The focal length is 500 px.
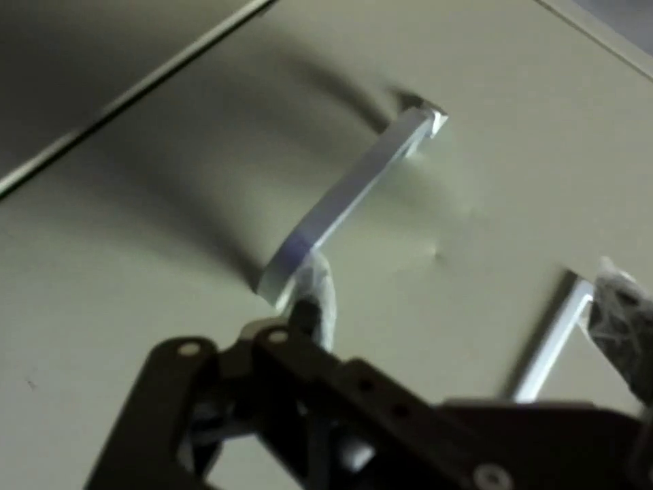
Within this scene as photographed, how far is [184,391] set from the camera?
9.9cm

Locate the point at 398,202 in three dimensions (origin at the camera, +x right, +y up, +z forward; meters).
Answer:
(0.033, 0.019, 0.225)

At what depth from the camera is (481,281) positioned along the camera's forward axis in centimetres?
21.7

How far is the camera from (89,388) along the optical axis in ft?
0.58

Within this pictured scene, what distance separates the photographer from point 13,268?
18.9 cm

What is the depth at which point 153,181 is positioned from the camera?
0.21 m

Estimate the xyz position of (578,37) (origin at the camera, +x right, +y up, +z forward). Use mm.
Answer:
(148, 122, 286)

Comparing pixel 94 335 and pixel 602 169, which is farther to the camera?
pixel 602 169

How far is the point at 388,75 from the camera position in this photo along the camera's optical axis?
25.2 cm

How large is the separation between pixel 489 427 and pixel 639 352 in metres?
0.06

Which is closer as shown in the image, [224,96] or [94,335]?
[94,335]

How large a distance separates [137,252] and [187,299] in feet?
0.09

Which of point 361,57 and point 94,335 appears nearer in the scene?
point 94,335

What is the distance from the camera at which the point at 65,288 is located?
7.44 inches

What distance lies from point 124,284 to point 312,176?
0.09 meters

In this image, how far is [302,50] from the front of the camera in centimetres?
24.9

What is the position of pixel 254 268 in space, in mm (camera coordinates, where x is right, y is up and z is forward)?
(-29, -9, 203)

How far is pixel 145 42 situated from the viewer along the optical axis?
0.23 m

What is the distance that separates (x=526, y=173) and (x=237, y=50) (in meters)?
0.15

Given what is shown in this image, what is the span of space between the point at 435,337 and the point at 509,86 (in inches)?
5.77

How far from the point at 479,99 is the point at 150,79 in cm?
16.0
